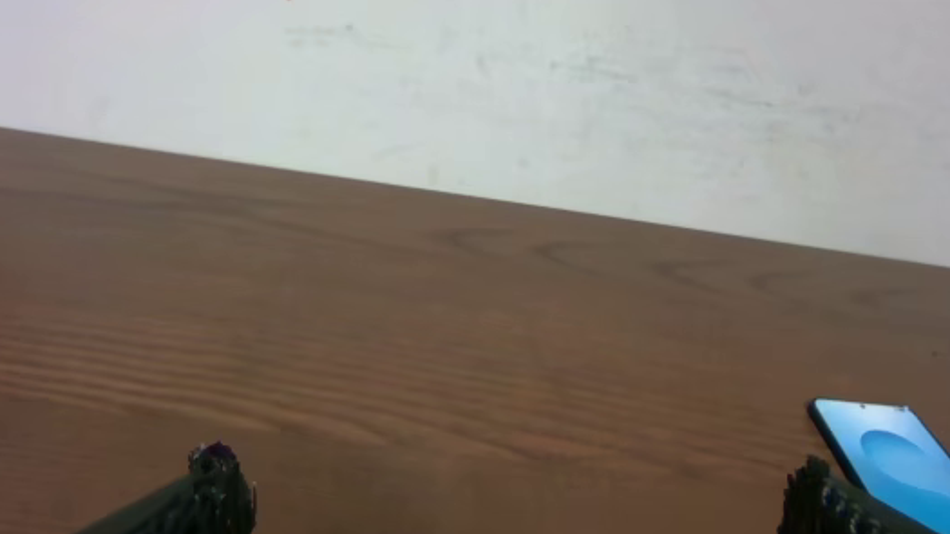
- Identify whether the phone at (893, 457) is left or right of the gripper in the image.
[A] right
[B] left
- [A]
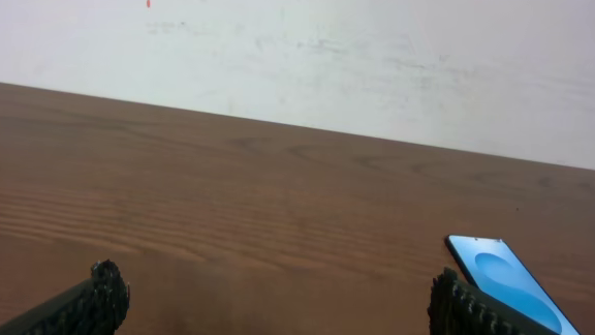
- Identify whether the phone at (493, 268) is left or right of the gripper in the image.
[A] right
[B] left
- [A]
